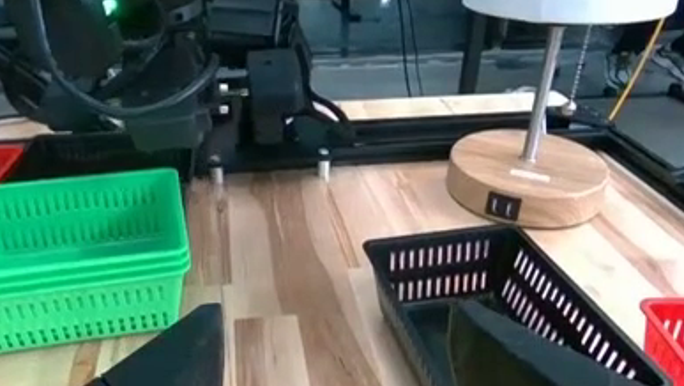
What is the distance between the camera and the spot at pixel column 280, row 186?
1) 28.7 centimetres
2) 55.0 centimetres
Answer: 2) 55.0 centimetres
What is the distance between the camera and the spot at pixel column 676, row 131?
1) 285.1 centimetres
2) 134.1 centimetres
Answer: 1) 285.1 centimetres
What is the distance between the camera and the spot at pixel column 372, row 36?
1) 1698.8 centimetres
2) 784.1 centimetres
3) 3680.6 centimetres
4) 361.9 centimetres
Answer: 4) 361.9 centimetres
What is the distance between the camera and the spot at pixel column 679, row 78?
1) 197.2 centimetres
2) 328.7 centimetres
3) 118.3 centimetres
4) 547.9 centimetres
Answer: 2) 328.7 centimetres
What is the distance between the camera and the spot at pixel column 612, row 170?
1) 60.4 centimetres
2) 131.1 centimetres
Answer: 1) 60.4 centimetres
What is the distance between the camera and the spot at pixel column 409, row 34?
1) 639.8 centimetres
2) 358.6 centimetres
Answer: 2) 358.6 centimetres
